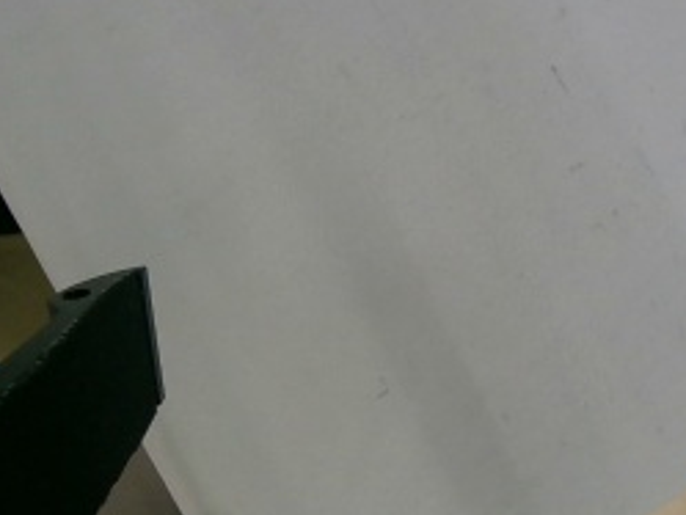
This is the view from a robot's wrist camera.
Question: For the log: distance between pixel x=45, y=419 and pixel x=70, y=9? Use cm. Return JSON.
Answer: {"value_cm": 25.6}

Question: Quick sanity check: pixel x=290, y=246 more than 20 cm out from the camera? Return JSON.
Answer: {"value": true}

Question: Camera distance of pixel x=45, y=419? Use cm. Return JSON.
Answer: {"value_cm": 7.1}

